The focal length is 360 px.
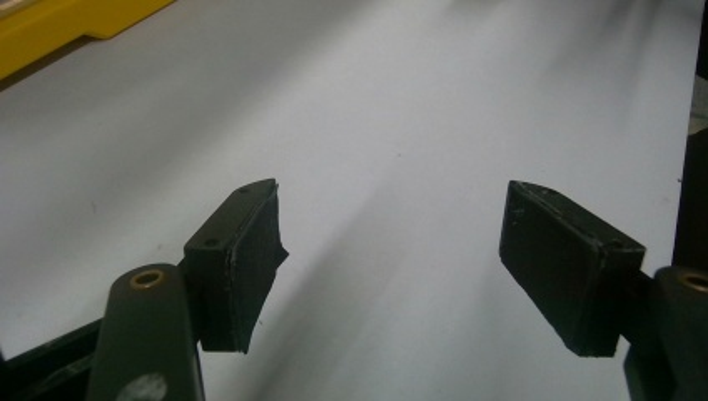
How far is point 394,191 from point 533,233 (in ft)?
0.27

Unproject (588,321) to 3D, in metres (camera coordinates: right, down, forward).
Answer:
(0.046, 0.024, 0.071)

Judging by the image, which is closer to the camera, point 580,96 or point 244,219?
point 244,219

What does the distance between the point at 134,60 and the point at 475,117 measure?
17.7 cm

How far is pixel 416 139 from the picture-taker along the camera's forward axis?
0.600ft

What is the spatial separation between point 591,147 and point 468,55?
0.09m

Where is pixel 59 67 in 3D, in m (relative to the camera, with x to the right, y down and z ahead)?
(-0.138, -0.062, 0.168)

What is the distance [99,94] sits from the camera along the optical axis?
165 mm

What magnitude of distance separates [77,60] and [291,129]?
107mm

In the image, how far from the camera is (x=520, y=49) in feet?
0.77

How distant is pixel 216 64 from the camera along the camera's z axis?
0.19 meters

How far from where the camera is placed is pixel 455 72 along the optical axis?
21.2cm

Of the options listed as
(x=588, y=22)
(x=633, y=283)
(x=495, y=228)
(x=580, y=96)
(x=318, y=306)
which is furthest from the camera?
(x=588, y=22)

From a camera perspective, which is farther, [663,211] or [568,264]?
[663,211]

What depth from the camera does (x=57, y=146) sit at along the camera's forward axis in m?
0.15

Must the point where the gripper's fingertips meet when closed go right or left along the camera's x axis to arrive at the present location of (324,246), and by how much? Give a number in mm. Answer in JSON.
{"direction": "left", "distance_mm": 22}

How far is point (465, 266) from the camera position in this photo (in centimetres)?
15.4

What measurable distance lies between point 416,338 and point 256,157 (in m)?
0.10

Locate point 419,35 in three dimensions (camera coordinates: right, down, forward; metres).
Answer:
(0.041, -0.102, 0.223)

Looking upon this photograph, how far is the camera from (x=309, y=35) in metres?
0.21

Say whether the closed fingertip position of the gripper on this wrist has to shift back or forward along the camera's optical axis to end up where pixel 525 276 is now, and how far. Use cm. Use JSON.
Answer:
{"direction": "back", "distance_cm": 2.1}

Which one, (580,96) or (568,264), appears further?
(580,96)

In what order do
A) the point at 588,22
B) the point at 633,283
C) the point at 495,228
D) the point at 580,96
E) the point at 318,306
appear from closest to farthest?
the point at 633,283 → the point at 318,306 → the point at 495,228 → the point at 580,96 → the point at 588,22

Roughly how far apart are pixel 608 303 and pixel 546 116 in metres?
0.17

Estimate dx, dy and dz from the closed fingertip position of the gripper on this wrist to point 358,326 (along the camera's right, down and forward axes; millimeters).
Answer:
(-8, 45, 23)

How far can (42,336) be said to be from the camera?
116 millimetres

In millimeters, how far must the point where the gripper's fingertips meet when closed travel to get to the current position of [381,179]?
58
